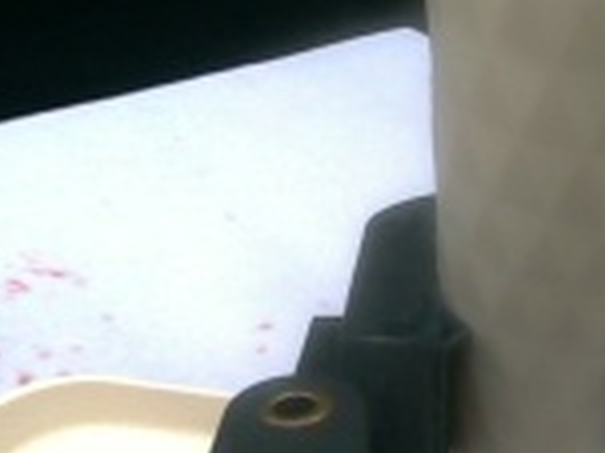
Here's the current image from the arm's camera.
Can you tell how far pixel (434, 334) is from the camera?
78 millimeters
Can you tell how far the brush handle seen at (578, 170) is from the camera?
69 millimeters
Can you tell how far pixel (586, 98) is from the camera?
66 millimeters
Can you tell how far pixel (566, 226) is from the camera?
72 millimeters
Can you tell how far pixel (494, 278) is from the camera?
78 millimeters
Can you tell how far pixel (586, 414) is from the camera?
83 millimeters
